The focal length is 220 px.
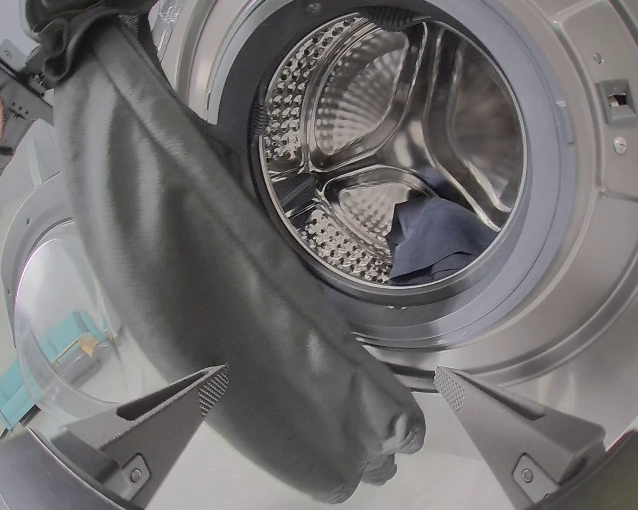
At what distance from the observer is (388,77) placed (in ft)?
1.02

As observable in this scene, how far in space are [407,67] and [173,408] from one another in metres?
0.47

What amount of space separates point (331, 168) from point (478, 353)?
45.2 centimetres

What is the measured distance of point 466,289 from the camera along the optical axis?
175 millimetres

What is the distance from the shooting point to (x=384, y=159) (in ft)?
1.28

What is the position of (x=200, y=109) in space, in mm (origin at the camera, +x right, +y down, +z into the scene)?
(-140, -170, 210)

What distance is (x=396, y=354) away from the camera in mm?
203

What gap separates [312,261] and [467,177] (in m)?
0.30

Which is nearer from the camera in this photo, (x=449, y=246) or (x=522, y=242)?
(x=522, y=242)

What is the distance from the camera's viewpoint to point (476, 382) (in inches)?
2.63

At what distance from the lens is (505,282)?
110 mm

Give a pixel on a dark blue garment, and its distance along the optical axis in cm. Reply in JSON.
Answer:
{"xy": [436, 239], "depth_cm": 26.2}

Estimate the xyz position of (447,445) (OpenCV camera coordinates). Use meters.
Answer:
(0.198, 0.298, 0.238)

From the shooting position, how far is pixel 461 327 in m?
0.14

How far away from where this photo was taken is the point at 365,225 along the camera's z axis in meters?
0.49

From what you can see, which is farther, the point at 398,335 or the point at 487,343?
the point at 398,335

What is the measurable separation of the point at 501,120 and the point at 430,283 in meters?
0.30

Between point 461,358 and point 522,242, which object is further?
point 461,358
